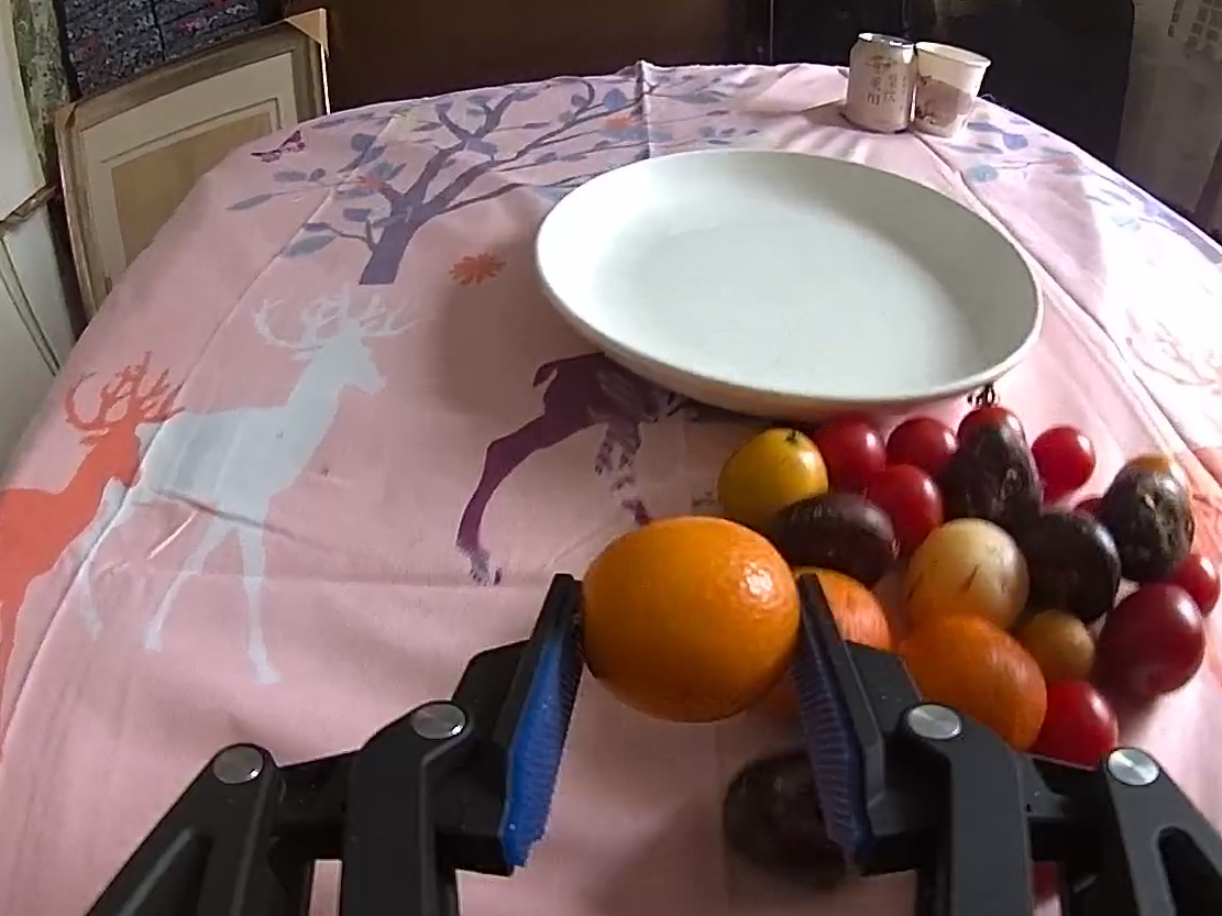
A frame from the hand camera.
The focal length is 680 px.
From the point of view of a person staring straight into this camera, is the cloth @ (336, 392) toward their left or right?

right

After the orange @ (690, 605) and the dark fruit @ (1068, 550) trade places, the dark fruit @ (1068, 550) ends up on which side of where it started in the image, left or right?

left

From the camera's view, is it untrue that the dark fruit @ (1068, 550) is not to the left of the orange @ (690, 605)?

no

